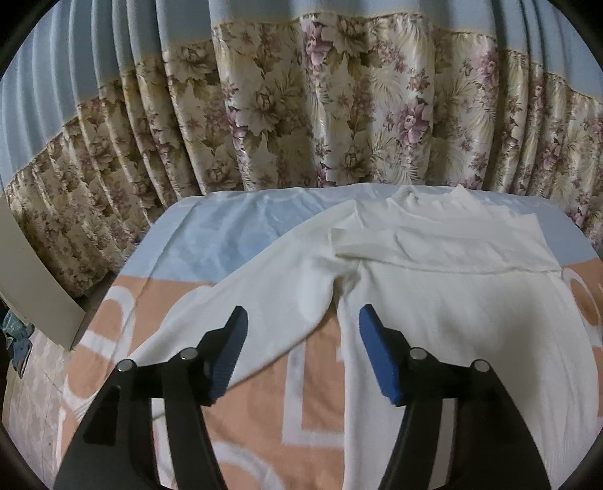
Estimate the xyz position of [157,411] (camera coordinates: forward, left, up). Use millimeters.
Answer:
(156, 146, -165)

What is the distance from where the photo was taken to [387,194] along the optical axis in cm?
39.5

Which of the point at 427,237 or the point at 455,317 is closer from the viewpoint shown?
the point at 455,317

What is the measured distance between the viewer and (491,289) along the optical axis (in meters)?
0.214

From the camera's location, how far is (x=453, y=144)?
20.40 inches

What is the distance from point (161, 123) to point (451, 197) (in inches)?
28.80

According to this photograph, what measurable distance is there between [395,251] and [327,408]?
197 mm

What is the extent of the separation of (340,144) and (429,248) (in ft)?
1.329

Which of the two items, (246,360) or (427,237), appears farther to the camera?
(427,237)

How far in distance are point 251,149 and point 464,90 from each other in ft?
1.951

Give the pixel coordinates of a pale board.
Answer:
(34, 287)

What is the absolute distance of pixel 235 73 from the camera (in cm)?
39.6

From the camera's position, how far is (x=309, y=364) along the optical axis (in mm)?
196

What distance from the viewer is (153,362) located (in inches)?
7.81

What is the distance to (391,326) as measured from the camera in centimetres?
20.9

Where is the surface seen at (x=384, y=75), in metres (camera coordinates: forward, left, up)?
(0.439, -0.207, 0.433)

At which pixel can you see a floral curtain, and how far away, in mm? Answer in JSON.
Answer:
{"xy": [320, 113], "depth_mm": 500}

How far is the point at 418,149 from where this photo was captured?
481mm

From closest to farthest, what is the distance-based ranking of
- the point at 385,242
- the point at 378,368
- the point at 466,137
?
the point at 378,368 → the point at 385,242 → the point at 466,137
